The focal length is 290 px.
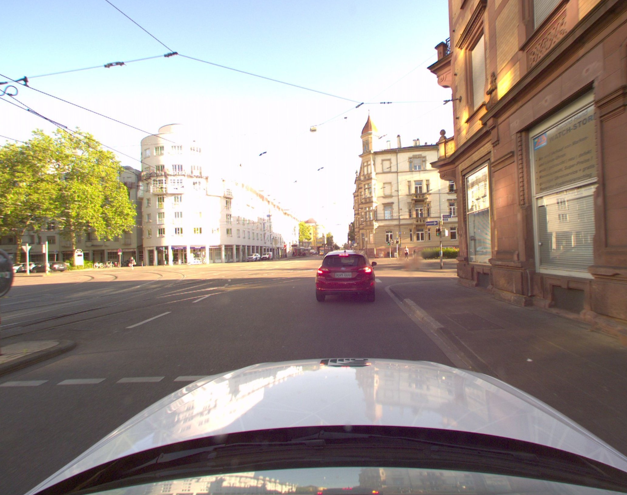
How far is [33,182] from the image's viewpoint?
47.1 m

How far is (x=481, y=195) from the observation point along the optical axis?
872cm

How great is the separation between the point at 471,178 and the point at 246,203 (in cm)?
6053

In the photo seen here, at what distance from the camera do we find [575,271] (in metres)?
5.03

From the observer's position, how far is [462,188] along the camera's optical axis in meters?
10.1

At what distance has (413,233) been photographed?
4722 centimetres

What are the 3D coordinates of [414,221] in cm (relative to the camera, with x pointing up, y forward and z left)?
(412, 4619, -1659)

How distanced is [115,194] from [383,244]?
1780 inches

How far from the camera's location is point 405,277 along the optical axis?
15105mm

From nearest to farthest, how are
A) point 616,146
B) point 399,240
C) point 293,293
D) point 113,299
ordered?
point 616,146 → point 293,293 → point 113,299 → point 399,240

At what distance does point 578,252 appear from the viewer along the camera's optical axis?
4.95m

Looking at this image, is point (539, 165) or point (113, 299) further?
point (113, 299)

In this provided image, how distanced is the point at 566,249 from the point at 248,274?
18.7 metres

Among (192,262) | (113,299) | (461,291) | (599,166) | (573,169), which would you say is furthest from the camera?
(192,262)

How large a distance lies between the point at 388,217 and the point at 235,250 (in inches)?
1205

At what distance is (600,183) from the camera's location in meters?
4.15

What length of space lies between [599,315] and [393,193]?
45.9 meters

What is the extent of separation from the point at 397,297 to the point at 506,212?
3730 millimetres

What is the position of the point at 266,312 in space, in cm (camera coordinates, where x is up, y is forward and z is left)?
(-157, 731, 111)

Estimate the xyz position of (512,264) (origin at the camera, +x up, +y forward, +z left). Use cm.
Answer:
(-40, 641, -465)

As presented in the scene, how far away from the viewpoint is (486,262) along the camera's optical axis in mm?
8550

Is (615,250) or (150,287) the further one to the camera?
(150,287)

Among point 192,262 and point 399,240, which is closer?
point 399,240
